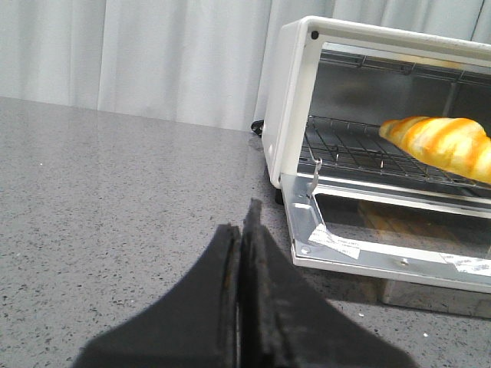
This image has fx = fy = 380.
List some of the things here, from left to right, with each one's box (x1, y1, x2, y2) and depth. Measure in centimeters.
white toaster oven: [262, 17, 491, 294], 42.3 cm
yellow bread: [379, 117, 491, 184], 37.1 cm

